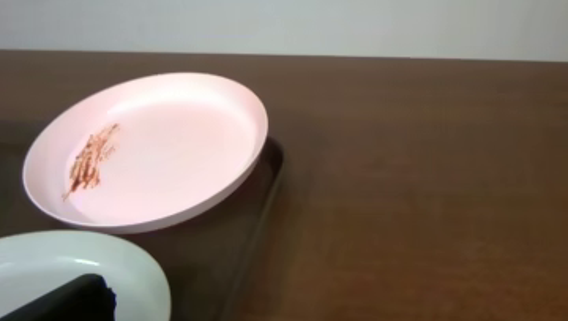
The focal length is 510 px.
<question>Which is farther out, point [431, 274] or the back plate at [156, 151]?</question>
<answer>Probably the back plate at [156, 151].</answer>
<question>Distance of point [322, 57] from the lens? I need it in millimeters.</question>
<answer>The camera is 622 mm from point [322, 57].</answer>
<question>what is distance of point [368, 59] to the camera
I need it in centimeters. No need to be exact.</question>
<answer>I'd say 61 cm.</answer>
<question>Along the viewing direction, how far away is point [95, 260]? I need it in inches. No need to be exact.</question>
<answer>The depth is 13 in.</answer>
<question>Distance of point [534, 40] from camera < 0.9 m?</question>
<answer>yes</answer>
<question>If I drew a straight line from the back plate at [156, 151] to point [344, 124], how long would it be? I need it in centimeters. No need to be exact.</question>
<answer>That's roughly 17 cm.</answer>
